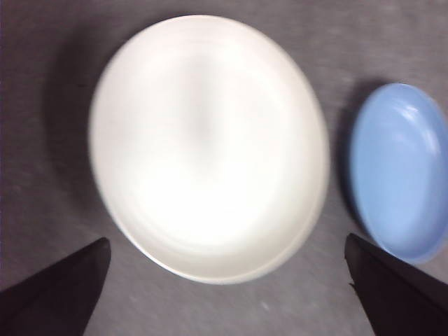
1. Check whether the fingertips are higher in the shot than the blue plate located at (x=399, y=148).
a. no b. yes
a
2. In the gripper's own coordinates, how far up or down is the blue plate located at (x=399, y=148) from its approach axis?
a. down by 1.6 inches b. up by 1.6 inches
a
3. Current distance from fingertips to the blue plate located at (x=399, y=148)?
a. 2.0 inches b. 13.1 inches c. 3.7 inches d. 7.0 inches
b
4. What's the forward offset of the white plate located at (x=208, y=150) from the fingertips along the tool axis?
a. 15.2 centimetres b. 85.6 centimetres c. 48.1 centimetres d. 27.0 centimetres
a
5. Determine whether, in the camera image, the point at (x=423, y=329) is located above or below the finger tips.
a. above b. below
b
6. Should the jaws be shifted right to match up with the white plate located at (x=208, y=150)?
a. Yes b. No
b
